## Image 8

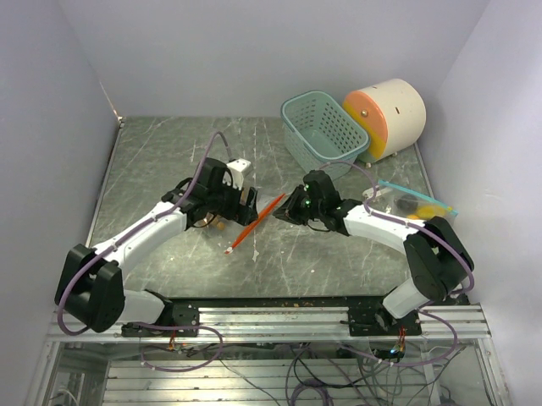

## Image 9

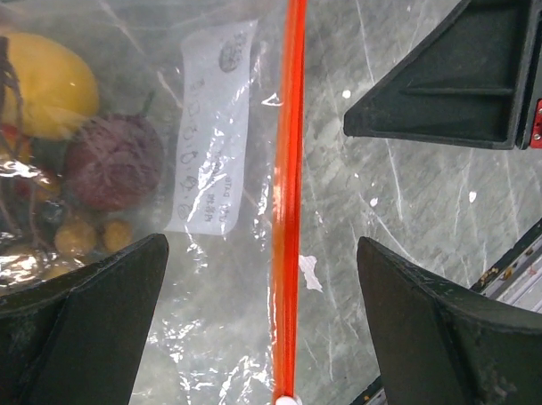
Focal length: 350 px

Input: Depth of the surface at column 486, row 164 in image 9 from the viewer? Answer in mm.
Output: Around 331 mm.
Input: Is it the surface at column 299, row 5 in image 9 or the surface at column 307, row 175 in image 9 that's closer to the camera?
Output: The surface at column 299, row 5 in image 9 is nearer.
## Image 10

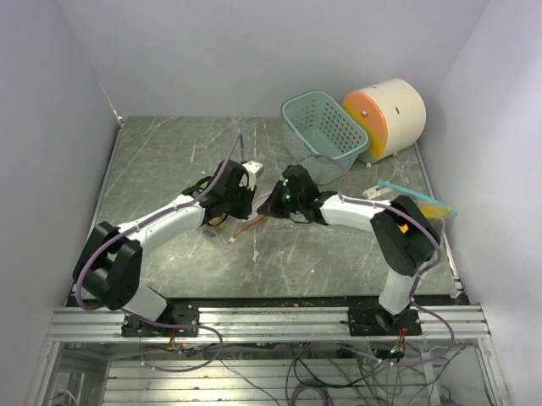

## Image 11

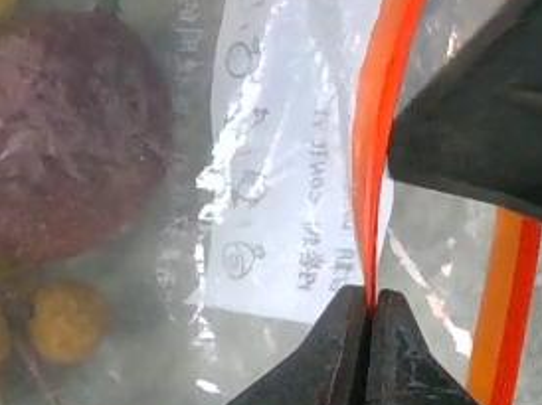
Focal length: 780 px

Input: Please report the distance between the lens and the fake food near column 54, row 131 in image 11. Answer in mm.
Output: That's 233 mm.
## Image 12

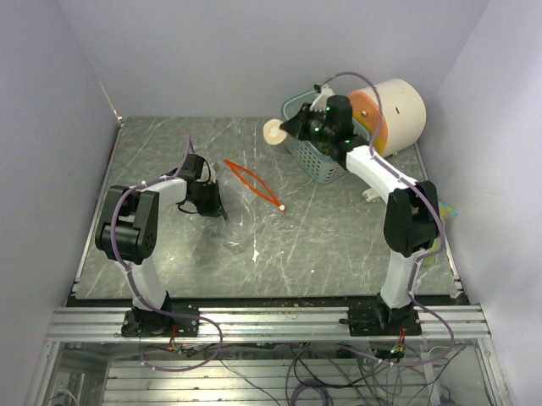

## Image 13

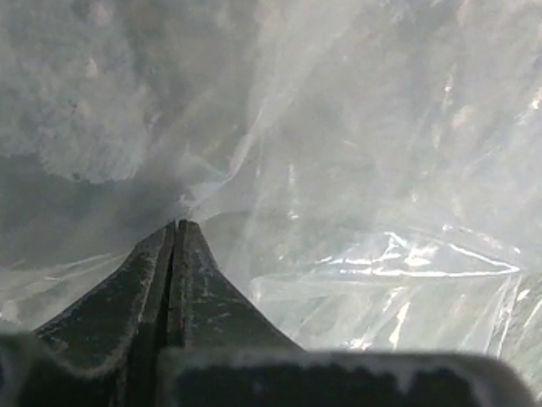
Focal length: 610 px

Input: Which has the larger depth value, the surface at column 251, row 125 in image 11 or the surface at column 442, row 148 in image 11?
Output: Looks like the surface at column 251, row 125 in image 11.
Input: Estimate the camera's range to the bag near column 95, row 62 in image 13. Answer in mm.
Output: The camera is 116 mm from the bag near column 95, row 62 in image 13.
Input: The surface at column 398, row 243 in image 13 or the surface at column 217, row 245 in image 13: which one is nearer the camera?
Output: The surface at column 217, row 245 in image 13 is nearer.
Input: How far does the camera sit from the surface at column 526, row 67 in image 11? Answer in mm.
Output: The surface at column 526, row 67 in image 11 sits about 133 mm away.
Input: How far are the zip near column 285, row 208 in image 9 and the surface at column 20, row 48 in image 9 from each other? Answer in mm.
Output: approx 165 mm
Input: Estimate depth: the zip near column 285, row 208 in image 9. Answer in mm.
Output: Approximately 199 mm.
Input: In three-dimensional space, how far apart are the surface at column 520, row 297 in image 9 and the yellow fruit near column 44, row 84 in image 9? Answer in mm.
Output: I get 444 mm.
